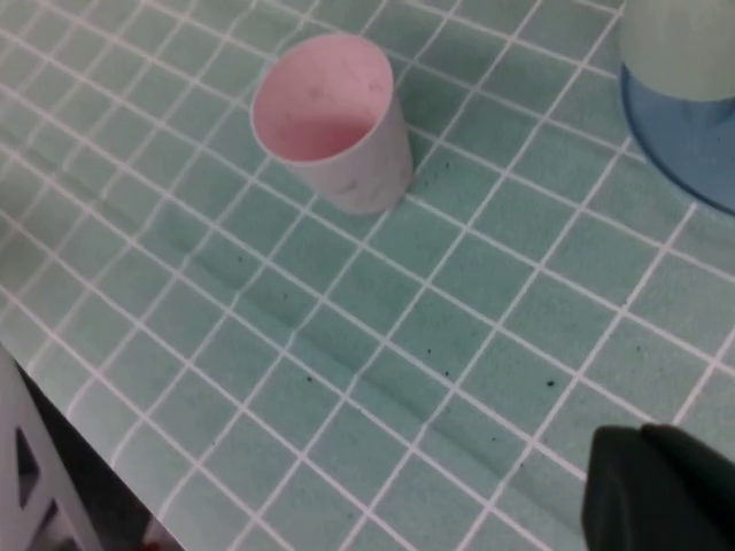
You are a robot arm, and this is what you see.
Which one is closer up, the spot at (667, 263) or the spot at (130, 56)?
Answer:
spot at (667, 263)
Which is nearer to us in this shot, the spot at (492, 207) or the spot at (702, 410)?
Answer:
spot at (702, 410)
Which has the larger depth value, the spot at (238, 235) or the spot at (557, 225)?
Answer:
spot at (238, 235)
So how far away from us is the spot at (650, 114) in this picture? I need it in mm. No need to be exact. Number only.
Answer:
380
Measure how far the spot at (702, 410) and the spot at (238, 235) are from each other. I need it in mm. No need to be exact. Number only.
Answer:
270
